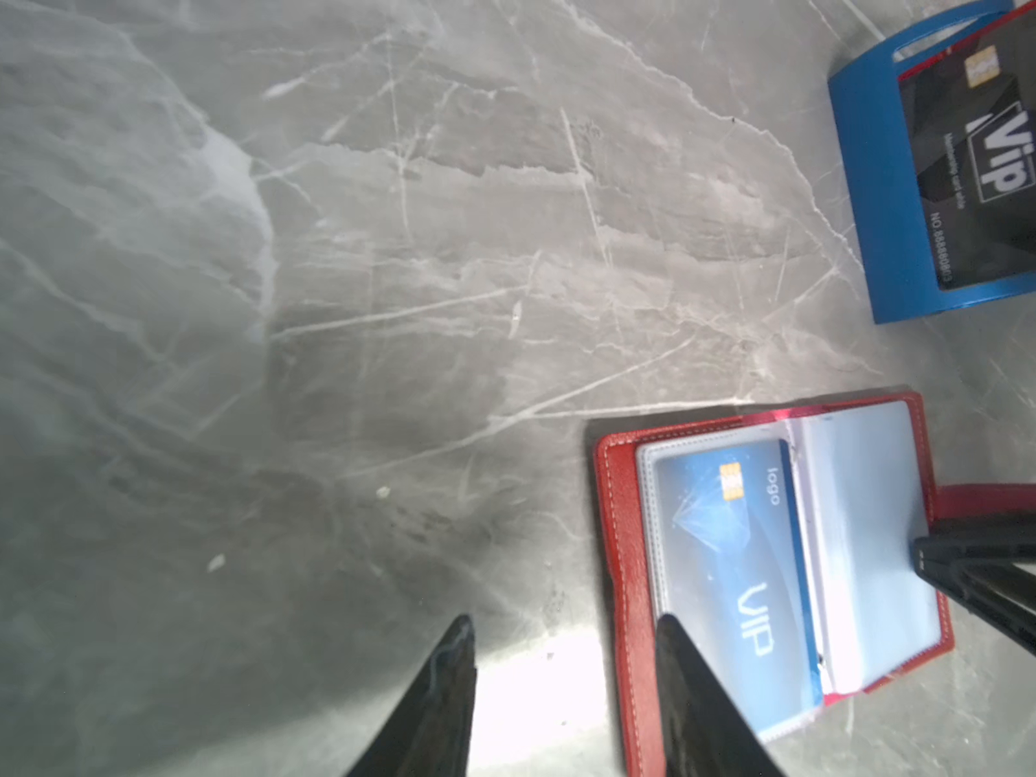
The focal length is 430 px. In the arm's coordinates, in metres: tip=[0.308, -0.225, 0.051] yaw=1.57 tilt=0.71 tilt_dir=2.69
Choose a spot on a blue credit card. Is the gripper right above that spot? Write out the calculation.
Blue credit card: at (729, 527)
Spot straight below the gripper: (532, 590)
Gap right in the picture ≈ 0.069 m
Gap up in the picture ≈ 0.014 m
Picture right, in the arm's axes = (cos(yaw), sin(yaw)) = (cos(1.57), sin(1.57)) = (0.001, 1.000)
Picture up, in the arm's axes = (-sin(yaw), cos(yaw)) = (-1.000, 0.001)
Move = gap right × picture right + gap up × picture up = 0.069 × (0.001, 1.000) + 0.014 × (-1.000, 0.001) = (-0.014, 0.069) m
New position = tip + move = (0.308, -0.225) + (-0.014, 0.069) = (0.294, -0.156) m
Distance to move = √((-0.014)² + 0.069²) = 0.070 m
Lined up (within 0.02 m)? 0.070 ≥ 0.02, so no
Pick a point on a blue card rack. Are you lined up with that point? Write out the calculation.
Blue card rack: at (893, 233)
Spot straight below the gripper: (532, 590)
Gap right in the picture ≈ 0.151 m
Gap up in the picture ≈ 0.124 m
Picture right, in the arm's axes = (cos(yaw), sin(yaw)) = (cos(1.57), sin(1.57)) = (0.001, 1.000)
Picture up, in the arm's axes = (-sin(yaw), cos(yaw)) = (-1.000, 0.001)
Move = gap right × picture right + gap up × picture up = 0.151 × (0.001, 1.000) + 0.124 × (-1.000, 0.001) = (-0.124, 0.151) m
New position = tip + move = (0.308, -0.225) + (-0.124, 0.151) = (0.184, -0.074) m
Distance to move = √((-0.124)² + 0.151²) = 0.195 m
Lined up (within 0.02 m)? 0.195 ≥ 0.02, so no
